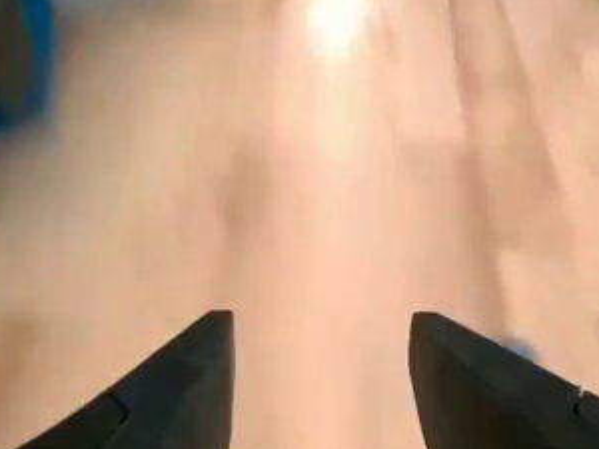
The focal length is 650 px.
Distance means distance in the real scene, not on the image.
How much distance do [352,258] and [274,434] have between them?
10.2cm

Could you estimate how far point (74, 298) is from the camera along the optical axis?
0.280 metres

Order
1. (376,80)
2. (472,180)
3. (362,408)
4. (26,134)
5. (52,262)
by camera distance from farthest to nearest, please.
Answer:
1. (376,80)
2. (472,180)
3. (26,134)
4. (52,262)
5. (362,408)

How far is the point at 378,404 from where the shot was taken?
0.270 meters

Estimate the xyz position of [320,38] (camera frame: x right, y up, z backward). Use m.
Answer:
(0.014, 0.130, -0.455)

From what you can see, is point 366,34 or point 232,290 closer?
point 232,290

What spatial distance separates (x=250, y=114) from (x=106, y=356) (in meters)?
0.178

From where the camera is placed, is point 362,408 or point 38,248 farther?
point 38,248

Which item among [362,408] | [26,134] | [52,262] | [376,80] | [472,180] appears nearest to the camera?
[362,408]

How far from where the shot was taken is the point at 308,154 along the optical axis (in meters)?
0.370

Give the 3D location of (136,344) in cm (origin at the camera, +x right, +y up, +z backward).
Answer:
(-6.9, -5.1, -27.0)

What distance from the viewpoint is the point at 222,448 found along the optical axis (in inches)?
3.67

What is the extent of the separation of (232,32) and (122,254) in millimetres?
206

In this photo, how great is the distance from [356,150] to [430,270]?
90mm

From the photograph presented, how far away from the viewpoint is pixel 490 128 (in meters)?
0.415

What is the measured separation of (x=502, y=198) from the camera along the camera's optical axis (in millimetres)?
371

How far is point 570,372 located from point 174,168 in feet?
0.717

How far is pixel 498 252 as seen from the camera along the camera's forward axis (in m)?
0.341

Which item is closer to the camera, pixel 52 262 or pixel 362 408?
pixel 362 408

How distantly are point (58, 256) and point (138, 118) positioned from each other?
10.7 cm

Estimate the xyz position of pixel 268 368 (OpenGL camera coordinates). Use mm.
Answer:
(-13, -61, -273)

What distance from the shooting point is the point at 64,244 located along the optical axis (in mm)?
299

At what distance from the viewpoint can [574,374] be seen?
0.297m
